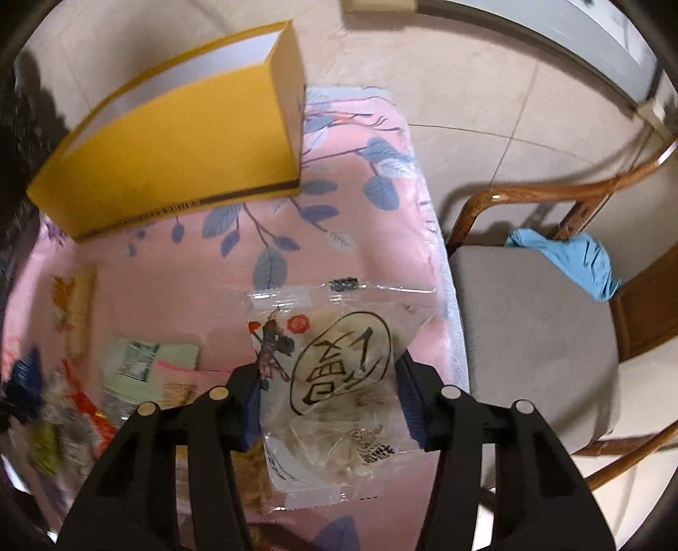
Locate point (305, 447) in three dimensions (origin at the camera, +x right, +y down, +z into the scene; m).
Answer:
(-0.012, 0.065, 0.085)

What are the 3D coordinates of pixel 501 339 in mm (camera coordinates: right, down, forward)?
(285, 107, 379)

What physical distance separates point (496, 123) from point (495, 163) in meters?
0.10

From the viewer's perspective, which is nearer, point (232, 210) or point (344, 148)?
point (232, 210)

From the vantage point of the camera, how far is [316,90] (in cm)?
31.2

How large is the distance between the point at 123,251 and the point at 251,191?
157mm

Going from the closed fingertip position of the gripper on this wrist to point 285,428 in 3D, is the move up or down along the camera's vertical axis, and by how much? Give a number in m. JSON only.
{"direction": "down", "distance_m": 0.020}

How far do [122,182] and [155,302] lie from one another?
11.2 centimetres

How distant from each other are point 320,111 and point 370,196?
0.16 m

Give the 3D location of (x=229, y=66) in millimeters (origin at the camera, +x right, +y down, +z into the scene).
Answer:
(-62, -122, 104)

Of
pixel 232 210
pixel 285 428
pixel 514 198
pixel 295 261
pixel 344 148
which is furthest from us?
pixel 514 198

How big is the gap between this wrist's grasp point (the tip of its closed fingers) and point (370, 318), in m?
0.04

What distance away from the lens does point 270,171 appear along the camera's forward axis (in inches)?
7.34

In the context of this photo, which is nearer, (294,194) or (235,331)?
(235,331)

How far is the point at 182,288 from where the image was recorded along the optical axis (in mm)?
180

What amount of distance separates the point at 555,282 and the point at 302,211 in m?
0.55

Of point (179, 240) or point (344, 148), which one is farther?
point (344, 148)

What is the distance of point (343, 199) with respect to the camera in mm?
205

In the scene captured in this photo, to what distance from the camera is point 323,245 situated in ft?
0.61

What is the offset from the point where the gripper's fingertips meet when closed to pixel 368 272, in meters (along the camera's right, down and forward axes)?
(0.020, -0.040, 0.045)

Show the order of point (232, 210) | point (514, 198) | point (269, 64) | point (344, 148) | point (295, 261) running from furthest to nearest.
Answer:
point (514, 198), point (344, 148), point (232, 210), point (295, 261), point (269, 64)

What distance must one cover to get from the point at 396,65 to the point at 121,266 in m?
0.43

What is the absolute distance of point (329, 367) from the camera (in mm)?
91

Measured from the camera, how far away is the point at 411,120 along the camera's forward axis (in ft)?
1.22

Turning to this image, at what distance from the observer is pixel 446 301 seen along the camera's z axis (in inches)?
6.35

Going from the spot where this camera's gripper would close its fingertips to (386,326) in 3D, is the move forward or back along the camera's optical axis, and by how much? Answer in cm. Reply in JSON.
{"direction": "back", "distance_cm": 3.4}

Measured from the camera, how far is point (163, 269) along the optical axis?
0.19 metres
